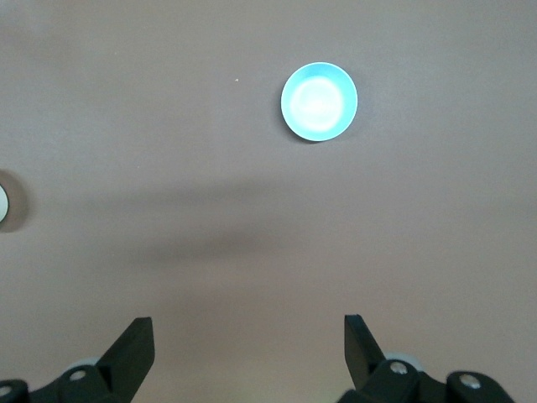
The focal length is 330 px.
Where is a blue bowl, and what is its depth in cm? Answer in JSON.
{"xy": [320, 96], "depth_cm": 54.7}
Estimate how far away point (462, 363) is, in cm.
61.8
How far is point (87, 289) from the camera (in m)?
0.62
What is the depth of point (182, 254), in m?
0.60
